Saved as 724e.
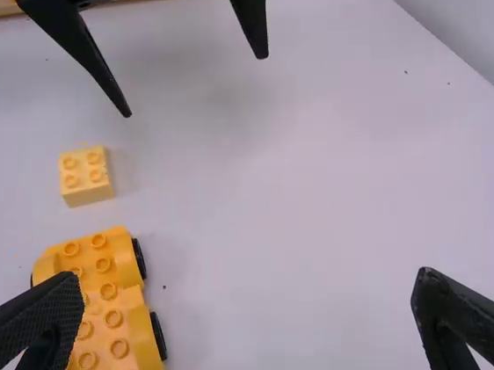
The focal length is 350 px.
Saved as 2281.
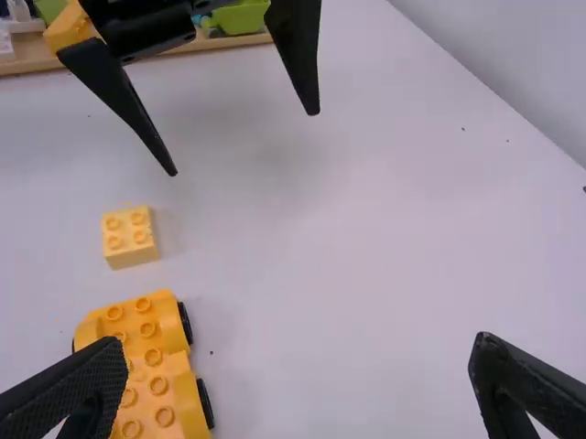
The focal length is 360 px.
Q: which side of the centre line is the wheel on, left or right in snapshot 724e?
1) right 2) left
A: 2)
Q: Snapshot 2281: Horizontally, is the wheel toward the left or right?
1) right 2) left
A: 2)
